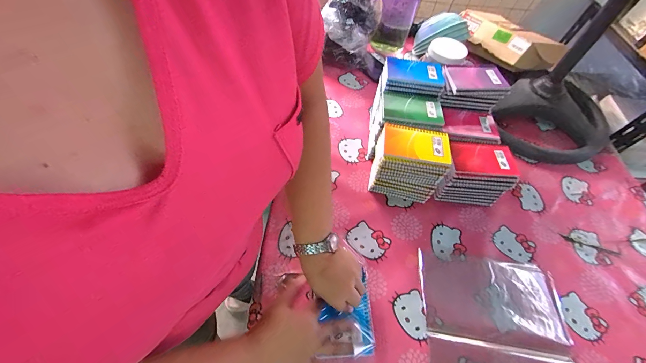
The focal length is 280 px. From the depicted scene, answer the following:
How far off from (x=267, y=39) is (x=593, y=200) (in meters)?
0.849

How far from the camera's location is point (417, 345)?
476 mm

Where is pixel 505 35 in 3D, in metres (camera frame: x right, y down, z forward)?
(0.545, -0.438, 0.832)

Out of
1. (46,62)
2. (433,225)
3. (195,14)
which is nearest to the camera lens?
(46,62)

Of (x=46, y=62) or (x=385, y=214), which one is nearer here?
(x=46, y=62)

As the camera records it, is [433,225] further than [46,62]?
Yes

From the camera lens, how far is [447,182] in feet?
1.928

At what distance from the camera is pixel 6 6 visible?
0.107m

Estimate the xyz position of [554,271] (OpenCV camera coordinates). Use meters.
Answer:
(0.467, 0.182, 0.563)

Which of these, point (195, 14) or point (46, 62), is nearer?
point (46, 62)

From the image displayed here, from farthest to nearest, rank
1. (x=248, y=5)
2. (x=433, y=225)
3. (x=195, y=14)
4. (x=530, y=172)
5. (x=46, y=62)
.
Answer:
(x=530, y=172), (x=433, y=225), (x=248, y=5), (x=195, y=14), (x=46, y=62)

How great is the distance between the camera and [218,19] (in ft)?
0.530

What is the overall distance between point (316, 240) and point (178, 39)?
30.2 centimetres

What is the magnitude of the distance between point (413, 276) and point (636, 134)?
0.794 meters

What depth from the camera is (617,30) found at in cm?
82.2

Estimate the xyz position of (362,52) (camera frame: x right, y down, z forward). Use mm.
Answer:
(126, -414, 895)

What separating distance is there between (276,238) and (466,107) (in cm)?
53.7

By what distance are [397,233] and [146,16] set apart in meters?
0.554

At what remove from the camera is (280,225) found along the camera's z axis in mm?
578

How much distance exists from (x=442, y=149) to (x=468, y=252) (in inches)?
8.70

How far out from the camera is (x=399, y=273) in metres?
0.542

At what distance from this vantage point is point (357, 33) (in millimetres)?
806

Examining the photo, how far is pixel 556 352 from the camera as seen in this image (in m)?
0.482
